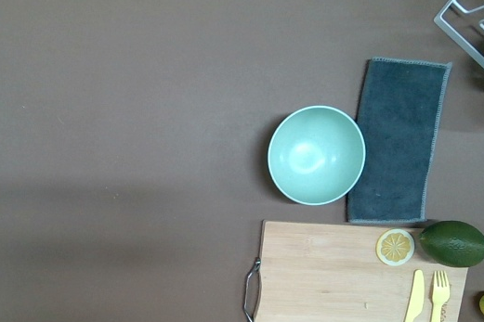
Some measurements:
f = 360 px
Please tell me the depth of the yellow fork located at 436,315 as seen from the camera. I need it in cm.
56.7 centimetres
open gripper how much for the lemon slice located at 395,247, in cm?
5.9 centimetres
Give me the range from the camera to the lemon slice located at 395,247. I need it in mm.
546 millimetres
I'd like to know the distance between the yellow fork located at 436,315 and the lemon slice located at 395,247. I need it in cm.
13.7 centimetres
